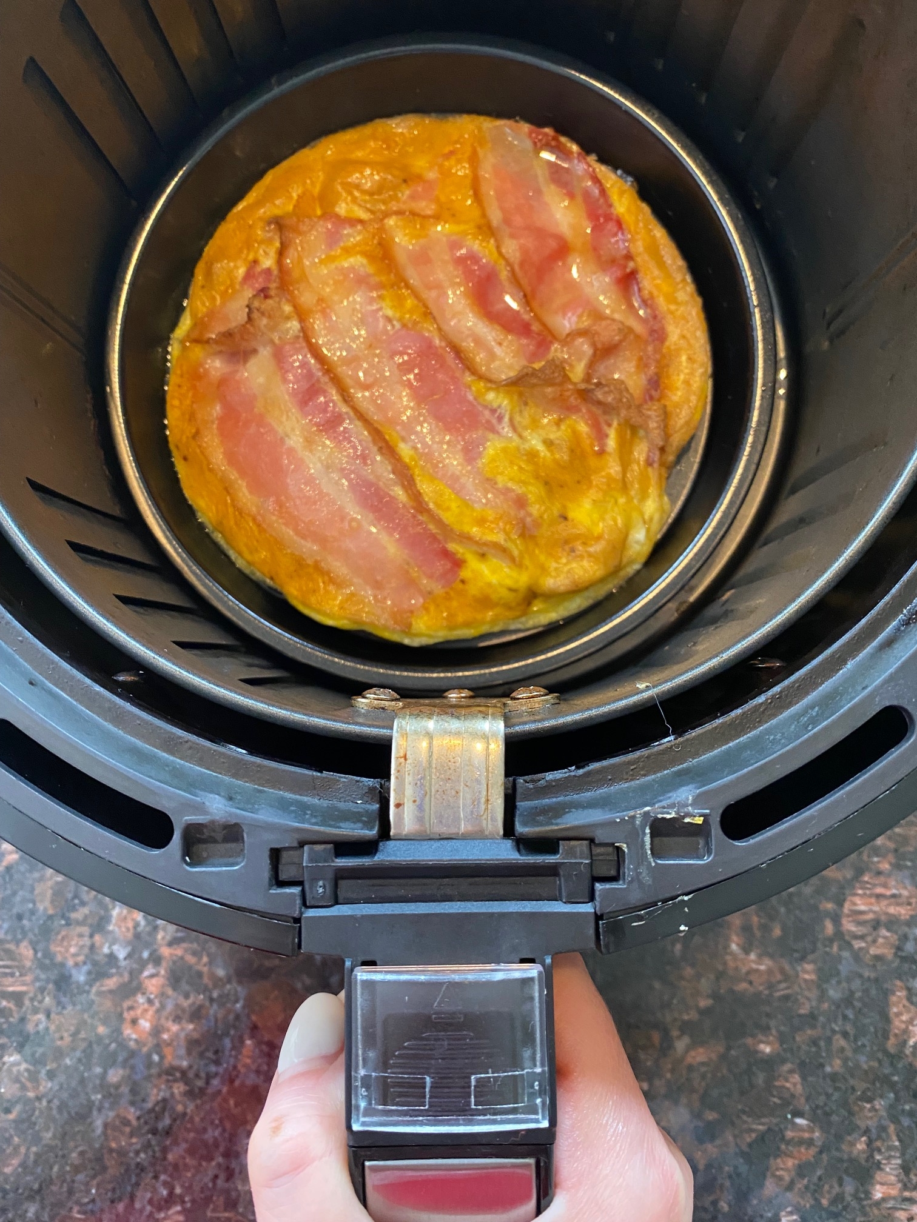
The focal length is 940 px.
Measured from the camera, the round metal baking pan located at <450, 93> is 25.6 cm away.
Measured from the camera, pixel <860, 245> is 22.4 cm away.
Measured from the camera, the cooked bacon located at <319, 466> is 23.5 cm away.
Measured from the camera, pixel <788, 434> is 25.0 cm away.
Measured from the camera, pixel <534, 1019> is 15.7 cm away.
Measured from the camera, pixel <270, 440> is 23.6 cm away.
